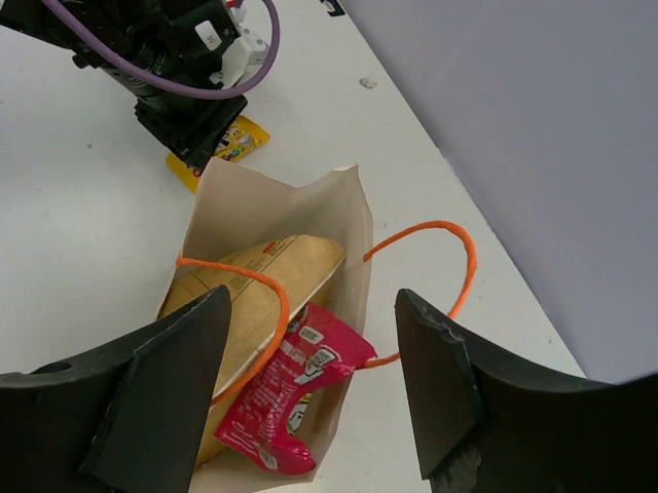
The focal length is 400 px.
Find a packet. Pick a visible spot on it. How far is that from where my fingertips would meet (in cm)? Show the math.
Where the fingertips would meet: pixel (312, 297), depth ≈ 14.9 cm
Packet: pixel (321, 351), depth ≈ 22.6 cm
Forward = object depth − fingertip depth = 22.6 − 14.9 = 7.7 cm
Right of the fingertips ≈ 0.2 cm
Down from the fingertips ≈ 3.9 cm
Total distance = √(forward² + right² + down²) = √(7.7² + 0.2² + 3.9²) = 8.6 cm
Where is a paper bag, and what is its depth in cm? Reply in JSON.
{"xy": [245, 210], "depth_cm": 28.6}
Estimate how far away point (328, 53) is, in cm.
69.1
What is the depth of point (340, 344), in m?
0.228
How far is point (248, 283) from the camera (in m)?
0.281
